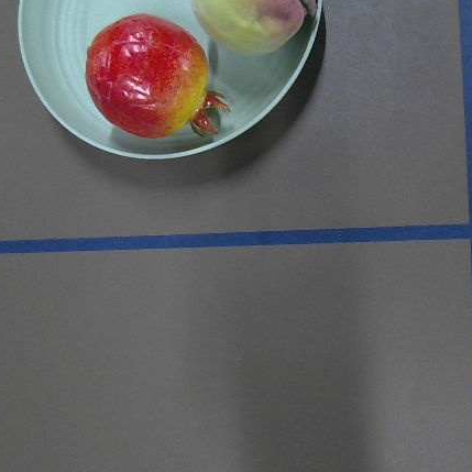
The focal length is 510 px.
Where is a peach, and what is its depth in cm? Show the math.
Position in the image: (250, 6)
Endpoints: (193, 8), (315, 8)
Span in pixels = 315 - 193 = 122 px
Actual span ≈ 8.0 cm
Depth = focal length · actual span / span in pixels = 510 · 8.0 / 122 = 33.4 cm
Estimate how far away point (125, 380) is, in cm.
37.4
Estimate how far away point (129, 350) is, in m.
0.38
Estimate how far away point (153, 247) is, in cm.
38.0
